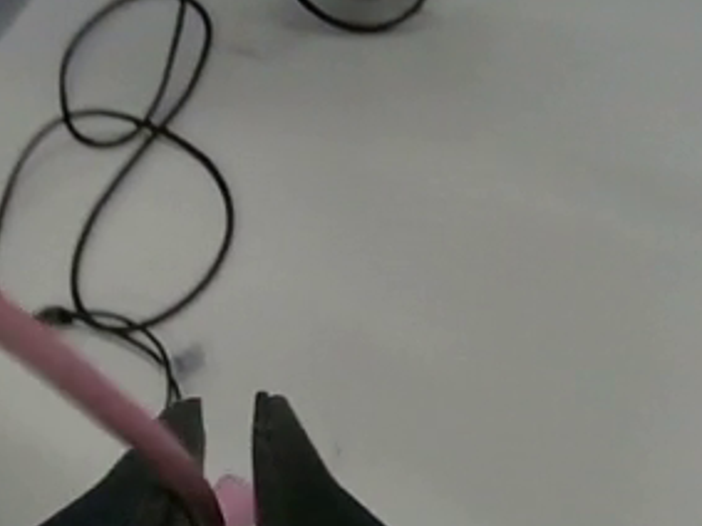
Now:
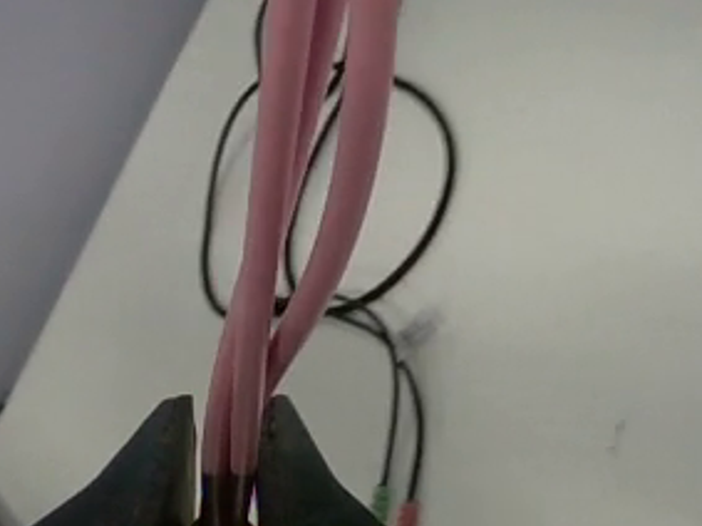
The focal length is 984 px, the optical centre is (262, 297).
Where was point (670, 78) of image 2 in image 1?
[407, 202]
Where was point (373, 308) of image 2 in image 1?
[153, 333]
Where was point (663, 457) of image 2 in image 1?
[371, 474]
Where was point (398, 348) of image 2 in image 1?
[173, 370]
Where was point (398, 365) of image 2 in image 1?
[171, 384]
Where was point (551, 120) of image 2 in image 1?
[316, 212]
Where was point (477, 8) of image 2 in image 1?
[266, 106]
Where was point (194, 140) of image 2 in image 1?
out of view
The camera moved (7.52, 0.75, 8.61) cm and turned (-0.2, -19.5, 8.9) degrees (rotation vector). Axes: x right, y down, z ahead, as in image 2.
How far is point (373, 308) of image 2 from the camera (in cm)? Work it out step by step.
Match in image 1: (153, 333)
Lens distortion: small
With the camera's turn undone = (153, 333) rotated by (0.2, 19.5, -8.9) degrees = (498, 320)
Disparity in x = 498 - 373 = 125 px
Pixels from centre = 498 - 262 = 236 px
Depth = (focal length · move right - pixels from centre · move ahead) / disparity = (984 · 7.52 - 236 · 8.61) / 125 = (7399.68 - 2031.96) / 125 = 5367.72 / 125 = 42.9 cm
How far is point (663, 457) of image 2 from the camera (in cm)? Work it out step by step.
Match in image 1: (371, 474)
Lens distortion: small
With the camera's turn undone = (371, 474) rotated by (0.2, 19.5, -8.9) degrees = (767, 440)
Disparity in x = 767 - 663 = 104 px
Pixels from centre = 767 - 262 = 505 px
Depth = (focal length · move right - pixels from centre · move ahead) / disparity = (984 · 7.52 - 505 · 8.61) / 104 = (7399.68 - 4348.05) / 104 = 3051.63 / 104 = 29.3 cm
